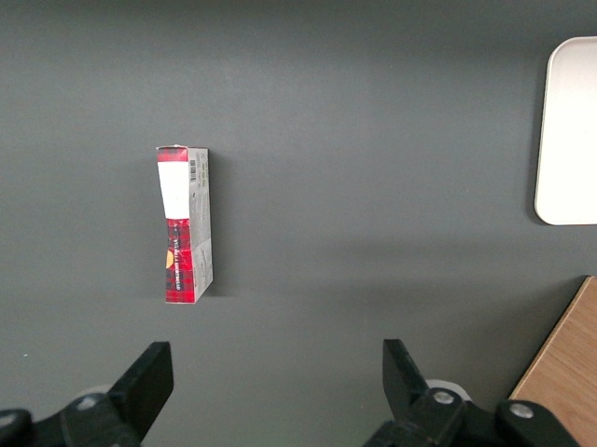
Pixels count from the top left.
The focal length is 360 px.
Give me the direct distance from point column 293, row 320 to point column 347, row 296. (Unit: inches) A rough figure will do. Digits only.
4
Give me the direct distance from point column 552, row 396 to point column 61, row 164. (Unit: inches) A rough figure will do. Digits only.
32
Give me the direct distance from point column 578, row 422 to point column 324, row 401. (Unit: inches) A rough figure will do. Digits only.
14
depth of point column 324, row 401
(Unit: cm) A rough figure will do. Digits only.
61
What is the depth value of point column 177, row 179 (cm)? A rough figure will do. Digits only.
44
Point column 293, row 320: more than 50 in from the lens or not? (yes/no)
no
